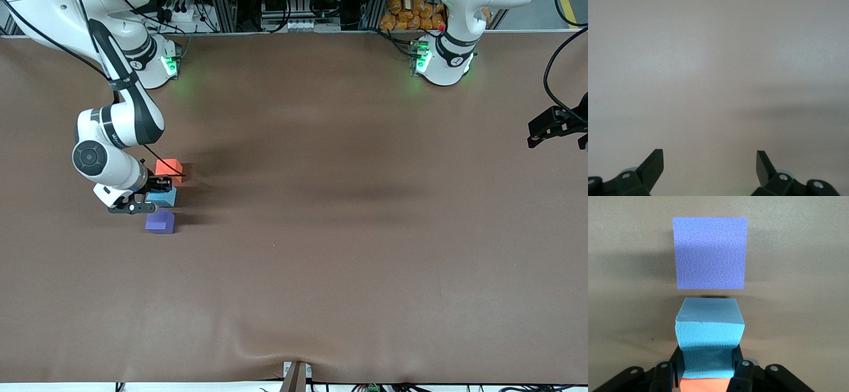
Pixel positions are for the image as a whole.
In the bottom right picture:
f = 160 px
the purple block near (709,253) → the blue block near (708,339) length (centimeters)	8
the purple block near (709,253) camera depth (centimeters)	13
the purple block near (709,253) breadth (centimeters)	6
